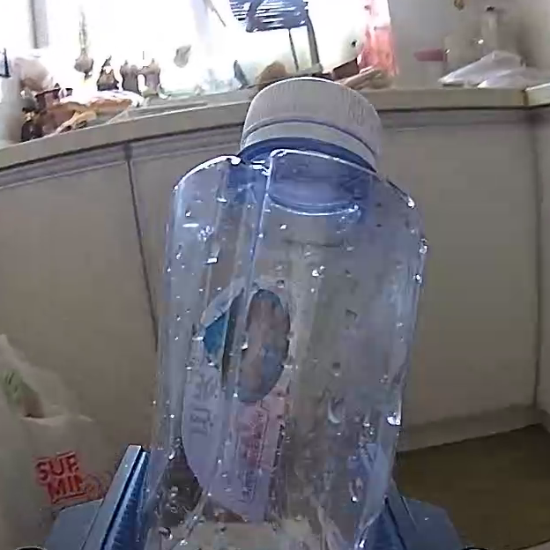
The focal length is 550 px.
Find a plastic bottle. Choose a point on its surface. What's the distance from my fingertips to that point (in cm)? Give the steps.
Where the fingertips would meet: at (260, 476), depth ≈ 12.9 cm
Plastic bottle: at (274, 420), depth ≈ 9.5 cm
Ahead = object depth − fingertip depth = 9.5 − 12.9 = -3.4 cm
Right of the fingertips ≈ 0.2 cm
Down from the fingertips ≈ -2.0 cm
Distance = √(ahead² + right² + down²) = √((-3.4)² + 0.2² + (-2.0)²) = 3.9 cm
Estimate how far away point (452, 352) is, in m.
1.073
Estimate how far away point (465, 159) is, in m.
0.963
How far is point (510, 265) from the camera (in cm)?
102.3
